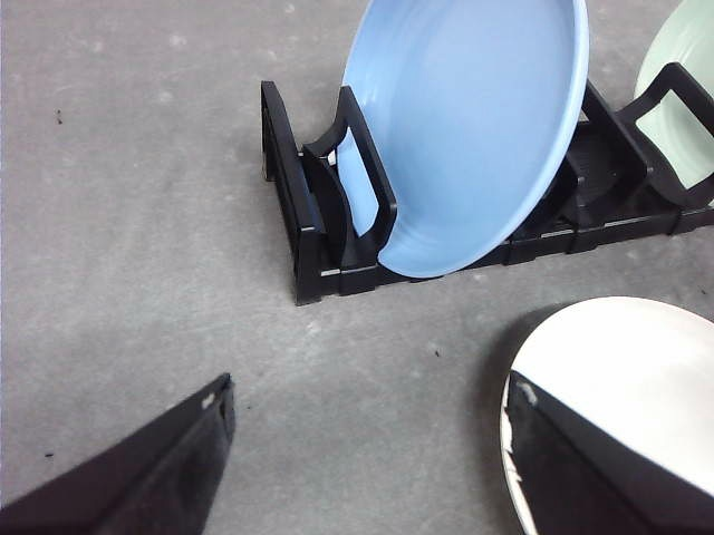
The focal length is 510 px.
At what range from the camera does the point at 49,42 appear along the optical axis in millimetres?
428

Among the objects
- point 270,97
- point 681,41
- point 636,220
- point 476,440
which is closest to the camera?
point 476,440

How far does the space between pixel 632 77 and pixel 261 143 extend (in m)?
0.38

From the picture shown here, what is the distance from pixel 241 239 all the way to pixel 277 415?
0.412ft

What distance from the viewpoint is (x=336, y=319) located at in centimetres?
32.7

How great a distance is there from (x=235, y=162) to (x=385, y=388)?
0.21 meters

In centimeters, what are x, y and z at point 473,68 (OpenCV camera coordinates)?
(5.9, -11.6, 29.7)

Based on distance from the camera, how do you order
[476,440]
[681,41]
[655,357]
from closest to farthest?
[476,440], [655,357], [681,41]

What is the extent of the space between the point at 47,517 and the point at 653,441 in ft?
1.09

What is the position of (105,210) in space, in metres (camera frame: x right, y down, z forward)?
(-0.180, -0.039, 0.345)

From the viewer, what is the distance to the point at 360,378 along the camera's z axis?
308 mm

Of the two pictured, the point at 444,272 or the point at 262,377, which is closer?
the point at 444,272

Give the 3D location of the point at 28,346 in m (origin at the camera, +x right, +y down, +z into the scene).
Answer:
(-0.195, 0.045, 0.289)

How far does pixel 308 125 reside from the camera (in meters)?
0.42

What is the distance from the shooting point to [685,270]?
0.39 m

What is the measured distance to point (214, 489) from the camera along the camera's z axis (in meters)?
0.11

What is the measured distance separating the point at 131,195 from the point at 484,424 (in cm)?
28.0

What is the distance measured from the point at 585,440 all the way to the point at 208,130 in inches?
14.79

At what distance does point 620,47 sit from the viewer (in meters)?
0.54

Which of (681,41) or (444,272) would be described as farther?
(681,41)

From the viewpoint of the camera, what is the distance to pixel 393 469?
0.28 m

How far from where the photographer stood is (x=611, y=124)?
349 millimetres

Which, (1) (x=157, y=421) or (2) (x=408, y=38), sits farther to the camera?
(2) (x=408, y=38)
